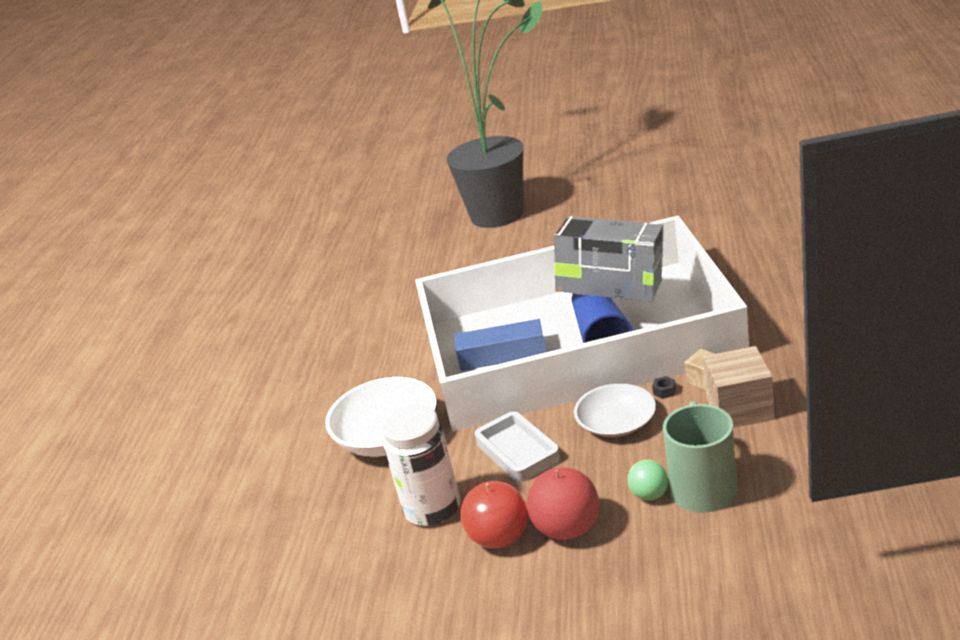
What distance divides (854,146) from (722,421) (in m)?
0.402

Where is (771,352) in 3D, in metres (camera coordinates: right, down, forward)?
(0.362, 0.040, 1.354)

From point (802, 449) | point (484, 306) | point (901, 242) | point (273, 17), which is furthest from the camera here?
point (273, 17)

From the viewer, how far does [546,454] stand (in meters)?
1.241

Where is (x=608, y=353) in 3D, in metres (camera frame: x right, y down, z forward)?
(0.155, 0.040, 1.316)

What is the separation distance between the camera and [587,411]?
1.306 metres

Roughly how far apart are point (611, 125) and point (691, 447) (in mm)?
1054

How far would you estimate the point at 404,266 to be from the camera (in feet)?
5.628

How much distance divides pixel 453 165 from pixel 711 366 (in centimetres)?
64.1

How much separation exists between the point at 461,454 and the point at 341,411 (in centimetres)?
17.2

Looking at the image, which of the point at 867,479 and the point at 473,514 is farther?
the point at 473,514

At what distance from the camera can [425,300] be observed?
4.809 ft

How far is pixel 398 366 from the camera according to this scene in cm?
148.0

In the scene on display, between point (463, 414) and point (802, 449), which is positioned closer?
point (802, 449)

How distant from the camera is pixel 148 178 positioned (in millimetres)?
2231

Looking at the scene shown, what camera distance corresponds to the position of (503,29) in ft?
8.628

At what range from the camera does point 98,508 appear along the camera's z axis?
4.385 ft
